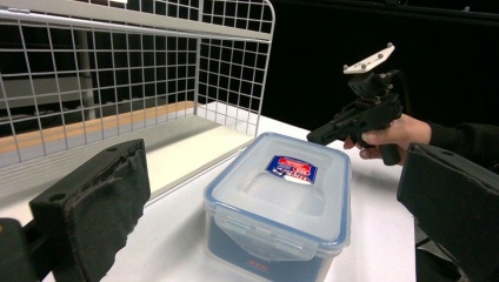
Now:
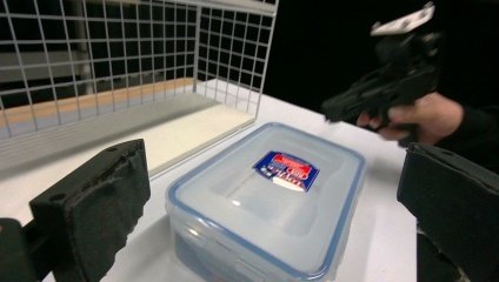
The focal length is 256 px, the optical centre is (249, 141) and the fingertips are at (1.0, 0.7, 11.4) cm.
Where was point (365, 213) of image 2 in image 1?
[356, 211]
